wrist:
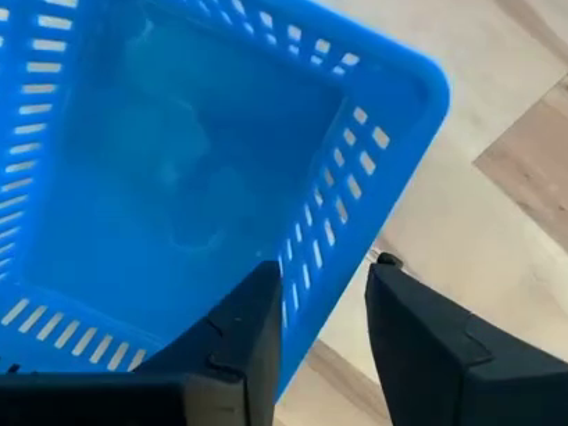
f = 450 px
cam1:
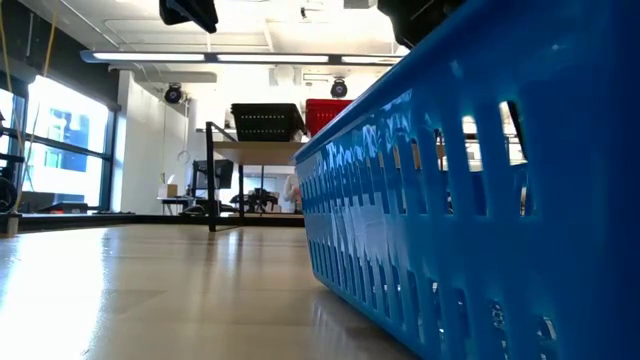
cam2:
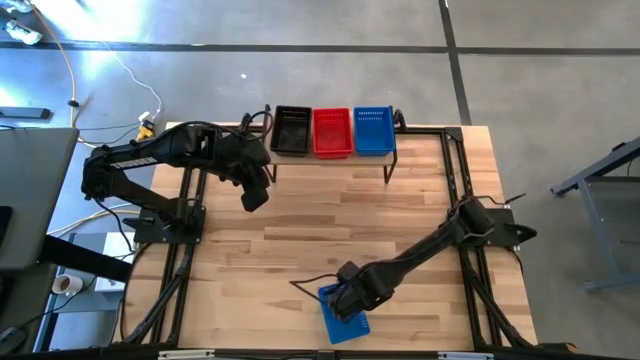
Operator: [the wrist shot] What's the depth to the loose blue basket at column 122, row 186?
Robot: 163 mm
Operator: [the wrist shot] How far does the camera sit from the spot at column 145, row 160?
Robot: 159 mm
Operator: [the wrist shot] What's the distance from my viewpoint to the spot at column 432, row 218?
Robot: 159 mm
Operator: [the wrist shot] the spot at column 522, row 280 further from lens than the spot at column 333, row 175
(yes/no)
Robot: Yes
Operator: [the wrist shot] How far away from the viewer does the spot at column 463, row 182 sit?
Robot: 154 mm
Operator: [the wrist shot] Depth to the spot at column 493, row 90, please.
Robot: 142 mm
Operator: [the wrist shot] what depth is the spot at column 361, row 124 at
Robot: 127 mm
